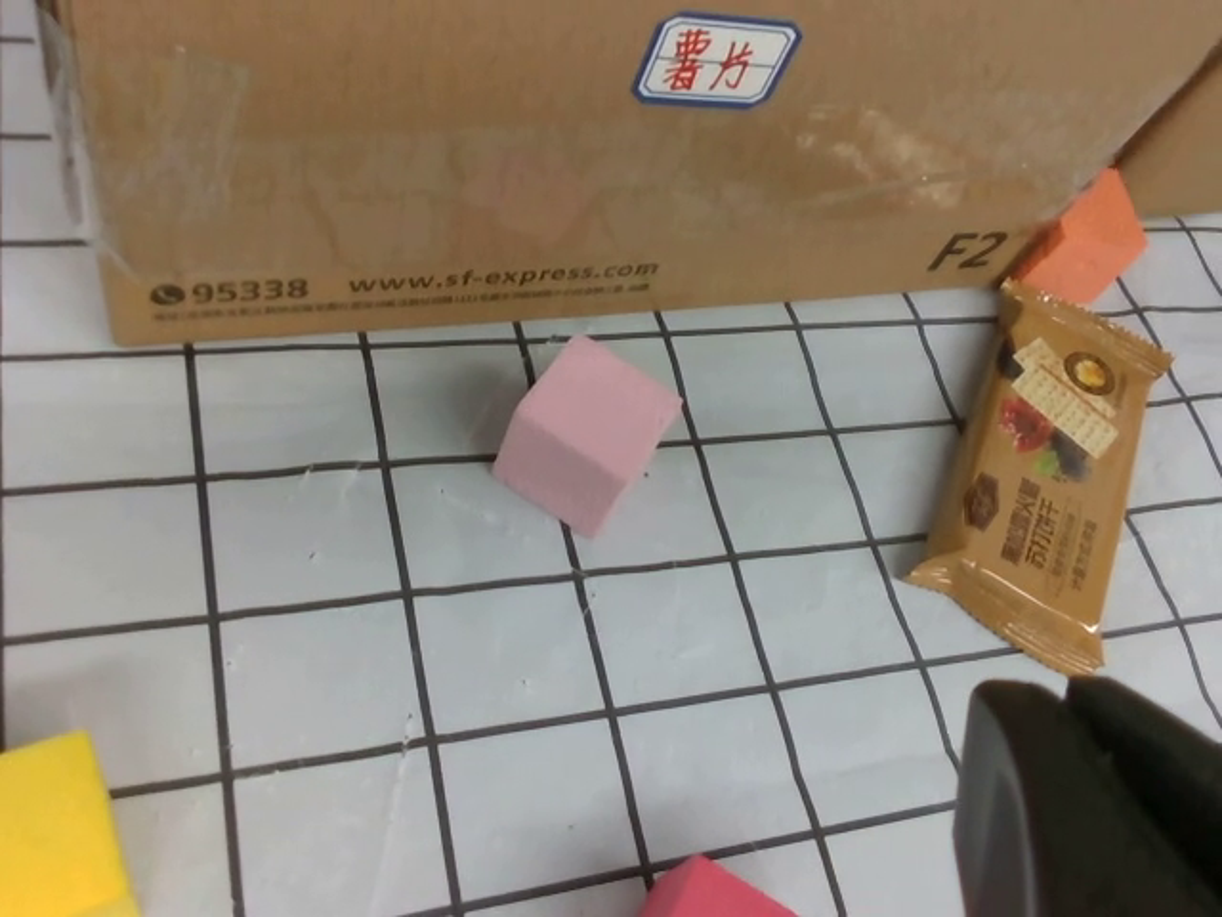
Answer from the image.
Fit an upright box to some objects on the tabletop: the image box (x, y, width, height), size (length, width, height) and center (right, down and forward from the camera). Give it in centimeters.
- pink cube: [493, 336, 189, 201], [3.7, 3.5, 3.7], [-0.8, -0.4, 32.8] cm

